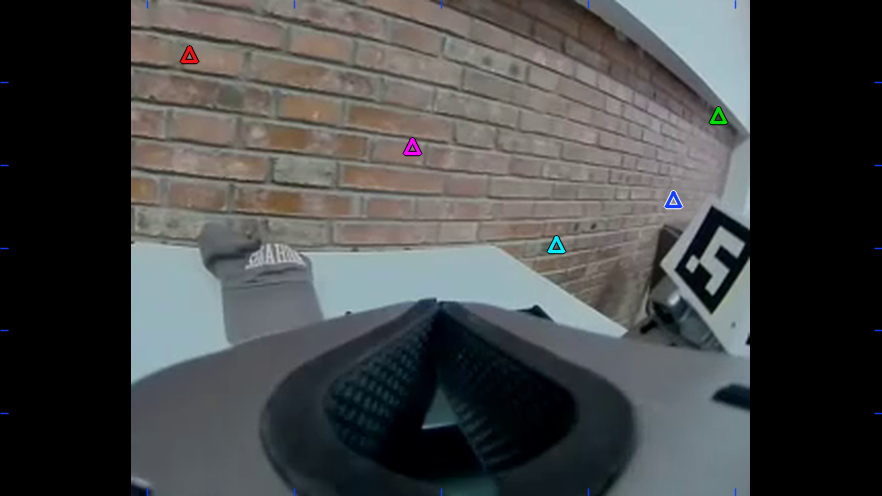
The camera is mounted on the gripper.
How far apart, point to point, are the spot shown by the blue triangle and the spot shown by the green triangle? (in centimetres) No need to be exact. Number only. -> 78
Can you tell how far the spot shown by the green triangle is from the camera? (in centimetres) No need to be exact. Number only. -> 145
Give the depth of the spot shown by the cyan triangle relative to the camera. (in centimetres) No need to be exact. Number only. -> 97
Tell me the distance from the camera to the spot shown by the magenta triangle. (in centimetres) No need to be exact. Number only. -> 60
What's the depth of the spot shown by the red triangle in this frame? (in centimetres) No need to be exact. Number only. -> 35
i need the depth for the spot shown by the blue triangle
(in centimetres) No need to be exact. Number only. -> 138
